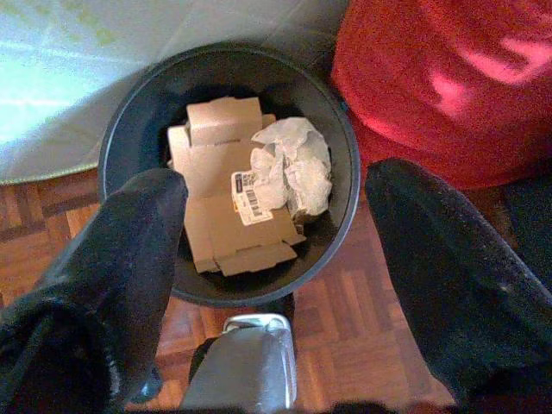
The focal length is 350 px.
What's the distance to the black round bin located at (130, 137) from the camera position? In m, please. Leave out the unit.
0.43
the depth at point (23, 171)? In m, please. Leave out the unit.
0.60
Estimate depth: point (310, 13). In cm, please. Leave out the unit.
37
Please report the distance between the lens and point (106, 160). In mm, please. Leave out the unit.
396
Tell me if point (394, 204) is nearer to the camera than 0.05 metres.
no
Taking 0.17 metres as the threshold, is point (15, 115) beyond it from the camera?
yes
